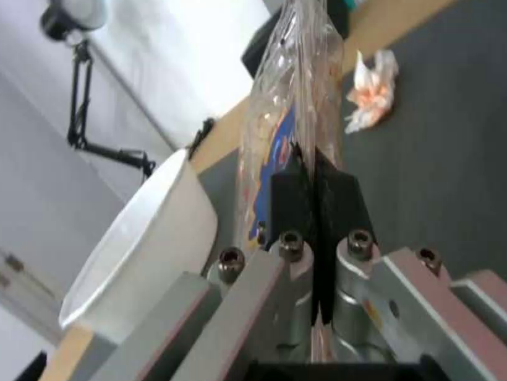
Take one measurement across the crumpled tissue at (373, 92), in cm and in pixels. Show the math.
True size ~ 5.1 cm
Edge pixels: (350, 89), (394, 95)
Size in the image = sqrt((394 - 350)**2 + (95 - 89)**2) = 44 px
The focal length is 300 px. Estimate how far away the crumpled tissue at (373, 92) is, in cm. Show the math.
Distance from the camera = focal length * true size / size in the image = 300 * 5.1 / 44 = 34.8 cm
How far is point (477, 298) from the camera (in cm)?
7.1
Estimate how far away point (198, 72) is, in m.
0.880
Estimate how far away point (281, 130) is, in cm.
15.9
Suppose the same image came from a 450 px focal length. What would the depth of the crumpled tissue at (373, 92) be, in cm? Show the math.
Distance from the camera = focal length * true size / size in the image = 450 * 5.1 / 44 = 52.2 cm
